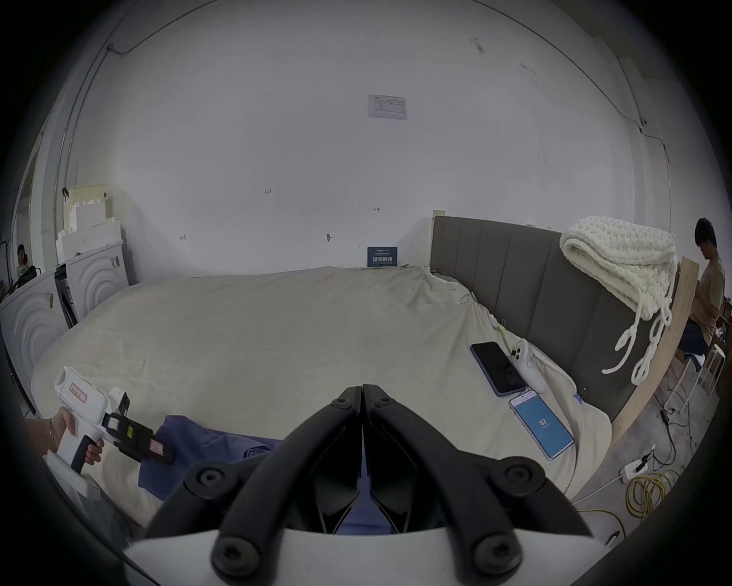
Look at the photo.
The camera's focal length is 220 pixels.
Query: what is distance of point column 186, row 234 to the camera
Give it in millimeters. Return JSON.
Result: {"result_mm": 1042}
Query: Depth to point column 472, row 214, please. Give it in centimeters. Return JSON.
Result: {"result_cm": 121.4}
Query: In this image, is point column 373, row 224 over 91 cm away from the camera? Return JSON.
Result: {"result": true}
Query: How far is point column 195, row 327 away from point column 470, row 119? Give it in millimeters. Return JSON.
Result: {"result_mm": 1762}
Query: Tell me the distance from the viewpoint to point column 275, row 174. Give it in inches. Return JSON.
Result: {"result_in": 40.0}
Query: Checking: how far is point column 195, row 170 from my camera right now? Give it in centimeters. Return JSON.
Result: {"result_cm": 90.9}
